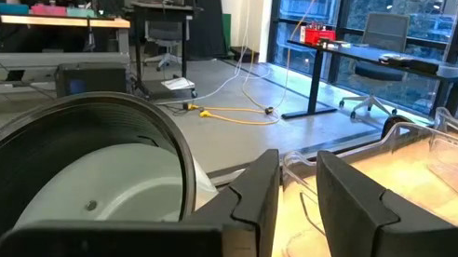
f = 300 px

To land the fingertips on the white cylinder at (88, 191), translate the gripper 10.6 centimetres left, 4.0 centimetres down and 3.9 centimetres forward.
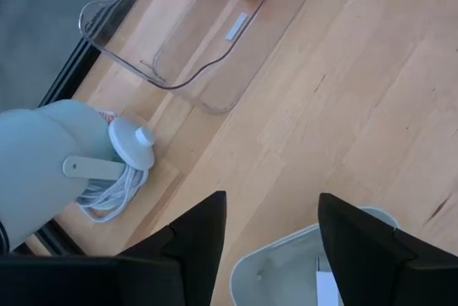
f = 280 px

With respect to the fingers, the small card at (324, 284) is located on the right.
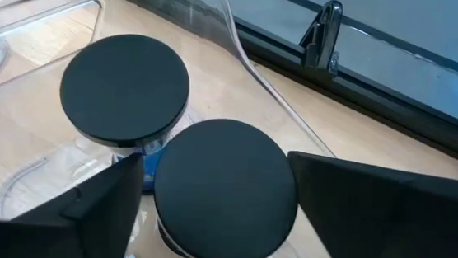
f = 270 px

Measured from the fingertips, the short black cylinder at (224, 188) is 2.6 centimetres away.
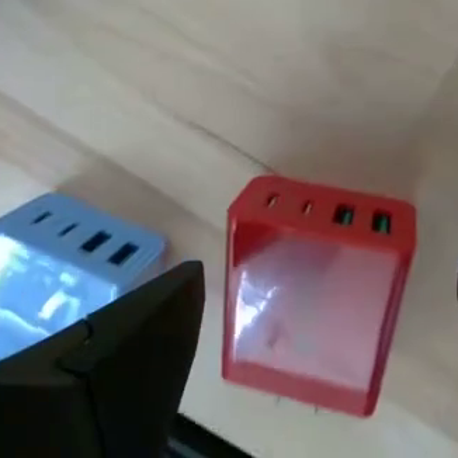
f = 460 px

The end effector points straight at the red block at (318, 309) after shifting 0.5 centimetres left and 0.8 centimetres down.
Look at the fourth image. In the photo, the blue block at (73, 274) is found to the left of the gripper.
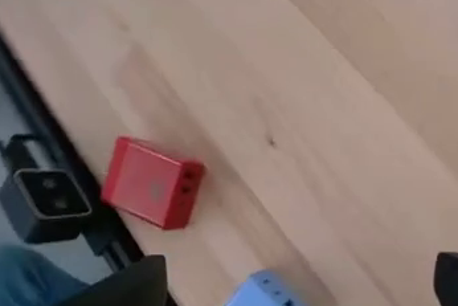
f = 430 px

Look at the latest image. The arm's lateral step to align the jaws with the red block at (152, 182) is 8.2 centimetres left.
